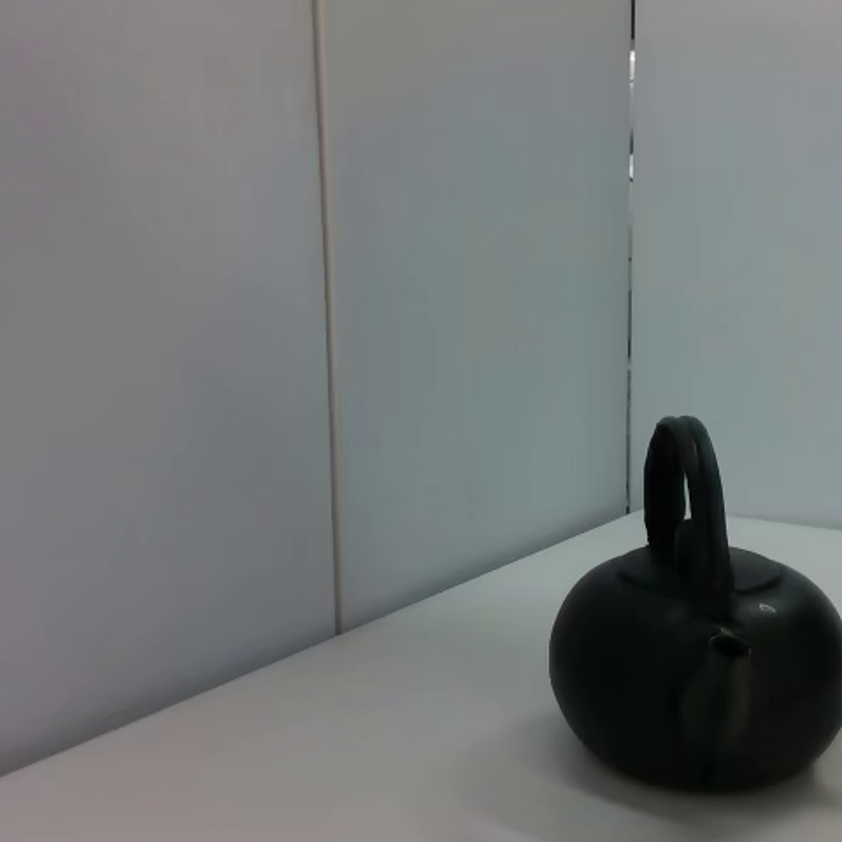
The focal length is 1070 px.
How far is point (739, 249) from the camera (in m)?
0.923
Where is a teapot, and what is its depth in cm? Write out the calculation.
Location: (700, 663)
Edge pixels: (564, 716), (777, 562)
Size in the image = √((777 − 564)² + (716 − 562)²) = 263 px
True size ≈ 11.8 cm
Distance = focal length × true size / size in the image = 1070 × 11.8 / 263 = 48.0 cm
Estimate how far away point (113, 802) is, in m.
0.468
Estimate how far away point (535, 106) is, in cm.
82.2
